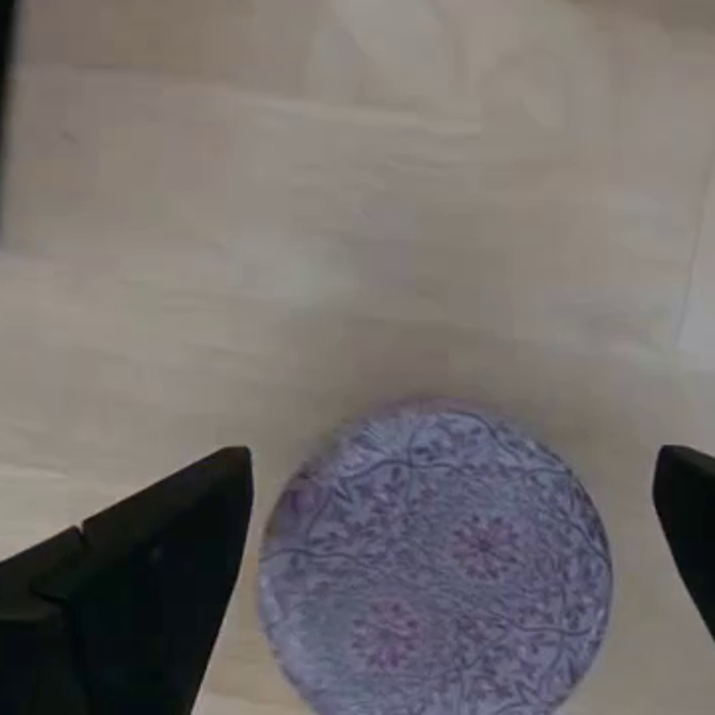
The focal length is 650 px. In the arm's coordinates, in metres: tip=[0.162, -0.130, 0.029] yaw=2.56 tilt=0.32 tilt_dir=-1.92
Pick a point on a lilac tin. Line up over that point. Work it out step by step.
Lilac tin: at (433, 541)
Going straight down, the gripper lands at: (449, 462)
Error right in the picture ≈ -0.003 m
Error up in the picture ≈ -0.014 m
Picture right, in the arm's axes = (cos(yaw), sin(yaw)) = (cos(2.56), sin(2.56)) = (-0.836, 0.549)
Picture up, in the arm's axes = (-sin(yaw), cos(yaw)) = (-0.549, -0.836)
Move = error right × picture right + error up × picture up = -0.003 × (-0.836, 0.549) + (-0.014) × (-0.549, -0.836) = (0.010, 0.010) m
Goal = tip + move = (0.162, -0.130) + (0.010, 0.010) = (0.172, -0.120) m
Length of the move = √(0.010² + 0.010²) = 0.014 m
Lined up already (within 0.02 m)? 0.014 < 0.02, so yes
